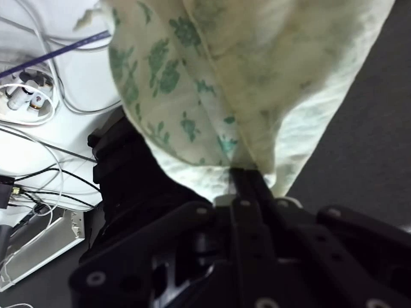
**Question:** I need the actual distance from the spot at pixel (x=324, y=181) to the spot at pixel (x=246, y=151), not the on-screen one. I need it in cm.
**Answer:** 43.5 centimeters

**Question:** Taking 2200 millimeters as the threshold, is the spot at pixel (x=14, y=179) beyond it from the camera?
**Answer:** nope

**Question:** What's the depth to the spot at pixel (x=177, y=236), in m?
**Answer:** 0.104 meters

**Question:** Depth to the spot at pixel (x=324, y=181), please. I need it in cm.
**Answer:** 56.0 centimeters

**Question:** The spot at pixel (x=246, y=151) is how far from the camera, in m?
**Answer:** 0.169 meters

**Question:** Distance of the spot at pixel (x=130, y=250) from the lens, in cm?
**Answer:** 9.6 centimeters

